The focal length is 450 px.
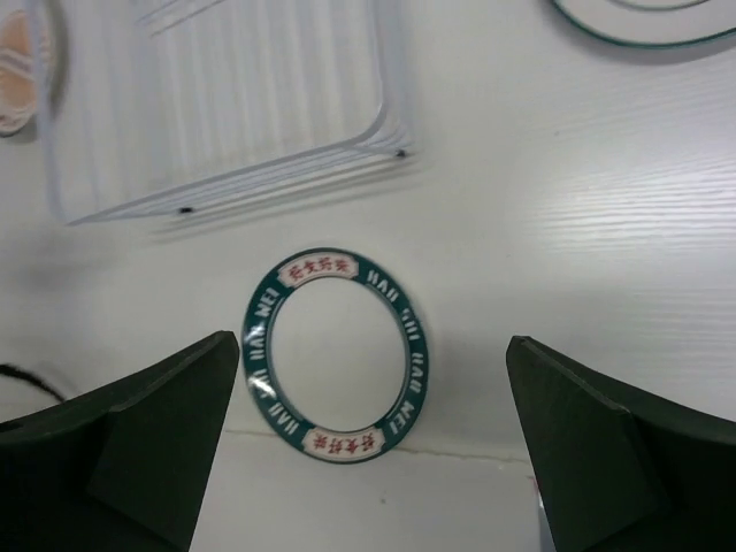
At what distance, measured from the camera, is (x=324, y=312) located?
1.275 ft

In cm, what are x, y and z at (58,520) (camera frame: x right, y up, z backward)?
(-4.8, -3.6, -6.7)

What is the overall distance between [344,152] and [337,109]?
0.124 feet

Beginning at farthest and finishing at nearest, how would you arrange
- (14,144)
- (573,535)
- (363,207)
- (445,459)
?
(14,144), (363,207), (445,459), (573,535)

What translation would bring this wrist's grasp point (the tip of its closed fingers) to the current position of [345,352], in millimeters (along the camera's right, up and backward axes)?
(-23, -38, -233)

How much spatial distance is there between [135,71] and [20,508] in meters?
0.536

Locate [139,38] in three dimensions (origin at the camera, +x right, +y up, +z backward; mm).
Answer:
(-252, 259, -477)

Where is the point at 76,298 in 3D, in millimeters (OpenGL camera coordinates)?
(-359, -20, -536)

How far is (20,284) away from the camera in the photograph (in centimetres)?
58.4

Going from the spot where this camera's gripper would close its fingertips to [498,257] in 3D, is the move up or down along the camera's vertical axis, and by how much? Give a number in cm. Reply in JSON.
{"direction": "up", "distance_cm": 3.9}

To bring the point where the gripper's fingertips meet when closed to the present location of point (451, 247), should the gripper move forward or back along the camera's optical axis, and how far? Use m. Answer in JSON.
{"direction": "forward", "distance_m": 0.192}

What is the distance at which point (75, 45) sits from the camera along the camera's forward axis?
20.55 inches

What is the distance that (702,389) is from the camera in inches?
10.89

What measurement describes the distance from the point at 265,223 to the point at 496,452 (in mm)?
273

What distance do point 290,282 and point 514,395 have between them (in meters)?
0.282

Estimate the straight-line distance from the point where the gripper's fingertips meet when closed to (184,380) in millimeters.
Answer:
59

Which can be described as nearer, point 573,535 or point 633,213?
point 573,535

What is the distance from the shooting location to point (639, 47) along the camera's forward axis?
0.932ft

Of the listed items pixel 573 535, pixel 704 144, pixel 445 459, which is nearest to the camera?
pixel 573 535

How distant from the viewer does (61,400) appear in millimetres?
527

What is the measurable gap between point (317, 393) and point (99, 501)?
1.062ft

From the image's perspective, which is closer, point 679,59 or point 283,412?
point 679,59

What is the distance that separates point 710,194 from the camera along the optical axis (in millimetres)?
272

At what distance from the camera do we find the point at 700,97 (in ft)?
0.894

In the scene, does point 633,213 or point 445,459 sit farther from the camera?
point 445,459

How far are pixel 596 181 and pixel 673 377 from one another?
13.5 cm

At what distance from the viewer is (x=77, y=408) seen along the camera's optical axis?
0.085m
